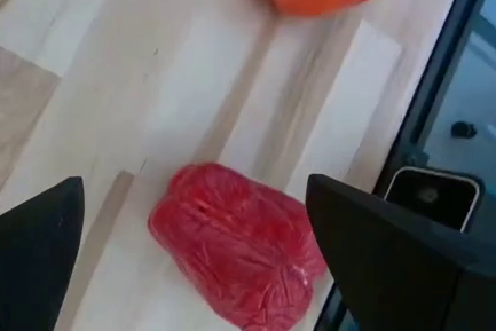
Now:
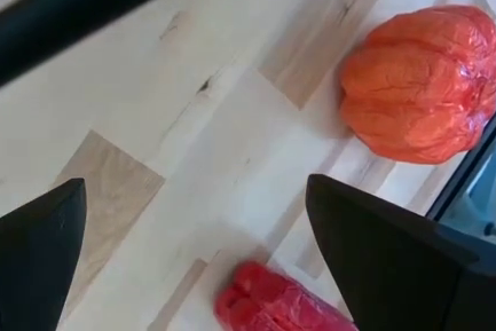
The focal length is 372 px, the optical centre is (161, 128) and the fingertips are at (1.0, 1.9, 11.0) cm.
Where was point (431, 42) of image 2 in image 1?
out of view
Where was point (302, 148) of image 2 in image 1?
[223, 33]
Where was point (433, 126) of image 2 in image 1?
out of view
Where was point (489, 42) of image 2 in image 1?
out of view
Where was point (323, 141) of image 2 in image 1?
[246, 25]
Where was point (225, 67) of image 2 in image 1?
out of view
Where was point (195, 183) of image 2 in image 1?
[98, 80]
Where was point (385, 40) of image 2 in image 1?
out of view
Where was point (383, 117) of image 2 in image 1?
out of view
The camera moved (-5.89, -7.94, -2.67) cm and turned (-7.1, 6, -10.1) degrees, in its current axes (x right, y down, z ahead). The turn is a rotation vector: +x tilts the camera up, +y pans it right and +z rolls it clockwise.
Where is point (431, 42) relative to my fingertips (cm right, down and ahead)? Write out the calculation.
Match in image 1: out of view, so can't triangulate
Depth ≈ 16.4 cm
Right of the camera ≈ 12.1 cm
Down from the camera ≈ -3.8 cm
From the fingertips = (right, down, depth) − fingertips = (12.1, -3.8, 16.4) − (1.0, 1.9, 11.0) = (11.1, -5.7, 5.4) cm
Between the fingers? no
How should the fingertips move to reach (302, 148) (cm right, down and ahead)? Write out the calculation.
Match in image 1: (223, 33)
Lens distortion: small
Corrected for the turn = (223, 33) rotated by (7.1, -6, 10.1) degrees = (205, -7)
Disparity in y = -7 − 148 = -155 px
Pixels from centre = -7 − 128 = -135 px
Depth = (focal length × move down − pixels from centre × move ahead) ÷ disparity = (372 × (-7.94) − (-135) × (-2.67)) ÷ (-155) = (-2953.68 − 360.45) ÷ (-155) = -3314.13 ÷ (-155) = 21.4 cm
Right of the camera = (x − centre x) × depth ÷ focal length = (302 − 161) × 21.4 ÷ 372 = 8.1 cm
Down from the camera = (y − centre y) × depth ÷ focal length = (148 − 128) × 21.4 ÷ 372 = 1.2 cm
From the fingertips = (right, down, depth) − fingertips = (8.1, 1.2, 21.4) − (1.0, 1.9, 11.0) = (7.1, -0.7, 10.4) cm
Between the fingers? no
